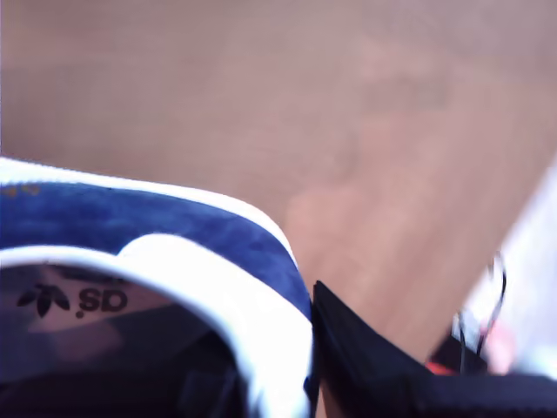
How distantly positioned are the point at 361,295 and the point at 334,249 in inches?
1.14

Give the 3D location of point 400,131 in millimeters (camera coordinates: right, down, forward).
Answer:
(54, -36, 182)

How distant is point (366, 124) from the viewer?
0.587 ft

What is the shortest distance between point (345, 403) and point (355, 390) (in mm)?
11

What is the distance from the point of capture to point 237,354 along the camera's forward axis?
0.084m

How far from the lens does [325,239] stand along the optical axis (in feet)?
0.623

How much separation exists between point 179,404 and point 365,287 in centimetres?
15.6

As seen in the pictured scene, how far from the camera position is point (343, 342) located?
0.091 meters

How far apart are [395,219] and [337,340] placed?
0.110 m

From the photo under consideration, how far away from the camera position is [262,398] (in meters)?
0.077

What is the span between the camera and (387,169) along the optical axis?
18.4 cm

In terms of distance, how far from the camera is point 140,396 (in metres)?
0.054

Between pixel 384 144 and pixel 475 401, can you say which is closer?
pixel 475 401

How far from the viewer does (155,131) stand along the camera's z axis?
171 millimetres

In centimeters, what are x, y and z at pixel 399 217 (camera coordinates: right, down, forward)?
(5.6, 0.4, 19.2)

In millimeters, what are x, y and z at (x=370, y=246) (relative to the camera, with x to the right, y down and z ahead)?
(42, 18, 193)

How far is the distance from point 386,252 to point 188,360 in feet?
0.437

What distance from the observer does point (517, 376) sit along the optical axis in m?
0.057

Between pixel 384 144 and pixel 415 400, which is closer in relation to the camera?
pixel 415 400

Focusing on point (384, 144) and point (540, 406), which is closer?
point (540, 406)
